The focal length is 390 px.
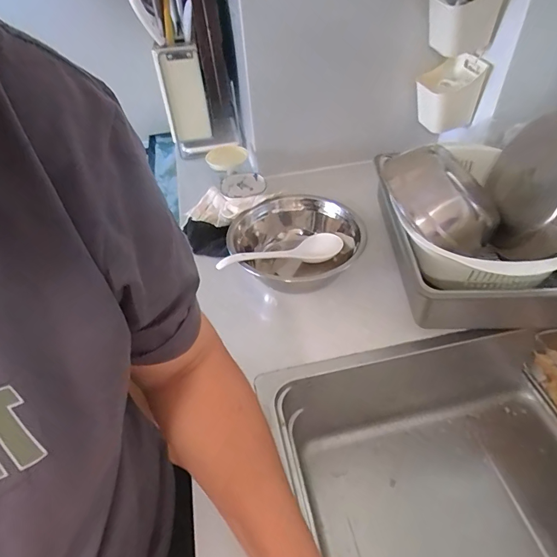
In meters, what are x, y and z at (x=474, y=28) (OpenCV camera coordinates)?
(0.290, -0.371, 0.571)

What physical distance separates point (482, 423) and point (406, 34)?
2.075 ft

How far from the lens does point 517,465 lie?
573 millimetres

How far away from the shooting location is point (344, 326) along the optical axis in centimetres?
54.7

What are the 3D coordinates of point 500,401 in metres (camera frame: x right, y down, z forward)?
(0.357, 0.197, 0.619)

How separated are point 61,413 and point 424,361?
1.494 feet

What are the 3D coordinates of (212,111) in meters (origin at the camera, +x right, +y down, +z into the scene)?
(-0.141, -0.358, 0.824)

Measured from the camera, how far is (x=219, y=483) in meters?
0.331

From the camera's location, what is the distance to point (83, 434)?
0.217 metres

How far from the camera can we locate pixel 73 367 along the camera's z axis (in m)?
0.201

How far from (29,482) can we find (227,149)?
711 mm

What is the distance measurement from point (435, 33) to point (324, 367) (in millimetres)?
540

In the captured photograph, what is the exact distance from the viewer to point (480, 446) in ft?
1.913

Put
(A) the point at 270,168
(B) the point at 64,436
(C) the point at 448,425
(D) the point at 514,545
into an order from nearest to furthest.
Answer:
(B) the point at 64,436
(D) the point at 514,545
(C) the point at 448,425
(A) the point at 270,168

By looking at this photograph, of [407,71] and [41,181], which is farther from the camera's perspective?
[407,71]

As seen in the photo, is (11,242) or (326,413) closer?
(11,242)

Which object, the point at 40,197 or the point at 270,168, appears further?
the point at 270,168

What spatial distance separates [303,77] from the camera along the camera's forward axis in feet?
2.611

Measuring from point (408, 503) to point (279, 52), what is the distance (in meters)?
0.863

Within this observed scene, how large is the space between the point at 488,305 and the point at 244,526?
34.4cm

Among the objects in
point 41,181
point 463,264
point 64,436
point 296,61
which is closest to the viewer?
point 41,181

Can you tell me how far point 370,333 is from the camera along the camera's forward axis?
532 mm

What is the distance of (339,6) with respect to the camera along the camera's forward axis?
659mm
